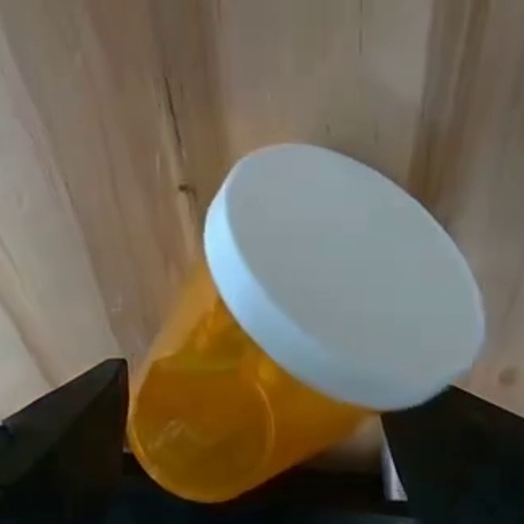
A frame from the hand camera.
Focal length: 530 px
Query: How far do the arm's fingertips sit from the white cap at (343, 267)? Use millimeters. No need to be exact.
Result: 40mm, roughly.
